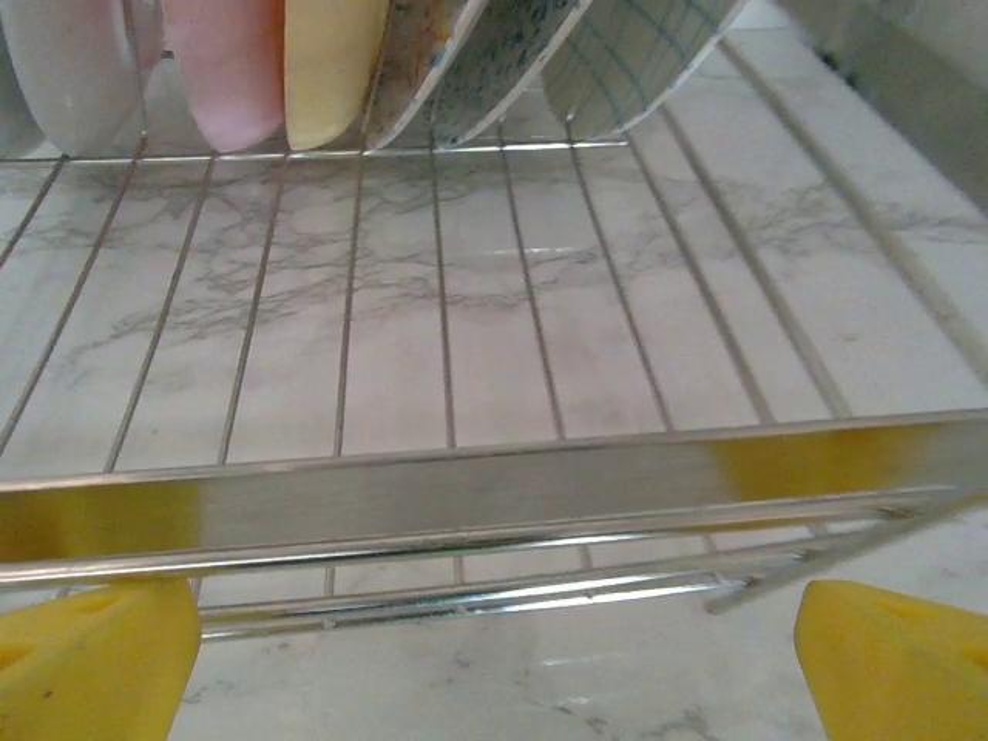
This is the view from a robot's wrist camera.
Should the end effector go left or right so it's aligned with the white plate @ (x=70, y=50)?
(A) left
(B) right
A
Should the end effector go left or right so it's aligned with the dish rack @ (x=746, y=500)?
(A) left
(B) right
B
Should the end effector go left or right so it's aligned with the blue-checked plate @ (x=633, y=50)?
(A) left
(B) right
B
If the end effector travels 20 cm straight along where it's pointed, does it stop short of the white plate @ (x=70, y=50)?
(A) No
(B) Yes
A
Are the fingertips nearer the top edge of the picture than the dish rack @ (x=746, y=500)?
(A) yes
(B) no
B
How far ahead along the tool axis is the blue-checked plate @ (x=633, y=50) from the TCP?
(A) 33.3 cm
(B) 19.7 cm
B
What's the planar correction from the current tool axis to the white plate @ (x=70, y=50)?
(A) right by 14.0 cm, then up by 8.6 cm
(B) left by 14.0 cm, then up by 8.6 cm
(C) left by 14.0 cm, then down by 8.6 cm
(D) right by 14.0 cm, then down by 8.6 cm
B
